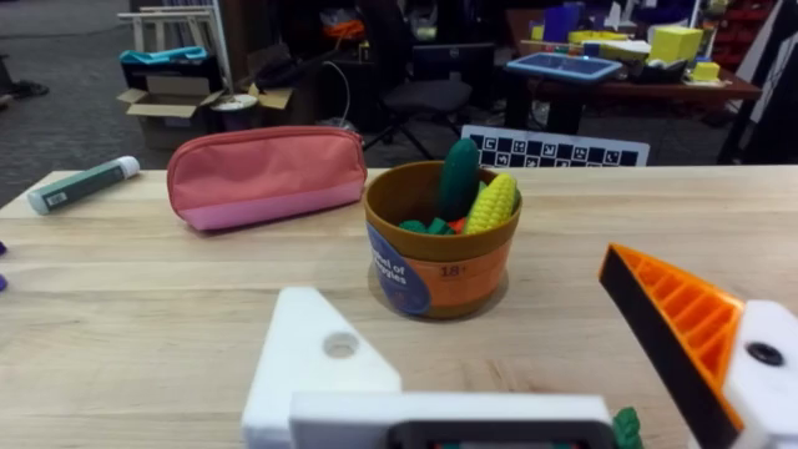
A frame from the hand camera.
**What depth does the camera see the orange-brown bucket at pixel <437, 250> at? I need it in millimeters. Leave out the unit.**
356

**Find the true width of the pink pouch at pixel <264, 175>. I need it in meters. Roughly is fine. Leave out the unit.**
0.11

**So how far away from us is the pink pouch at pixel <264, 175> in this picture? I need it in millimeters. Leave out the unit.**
543

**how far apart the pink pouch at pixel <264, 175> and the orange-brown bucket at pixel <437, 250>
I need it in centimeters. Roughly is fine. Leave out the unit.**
28

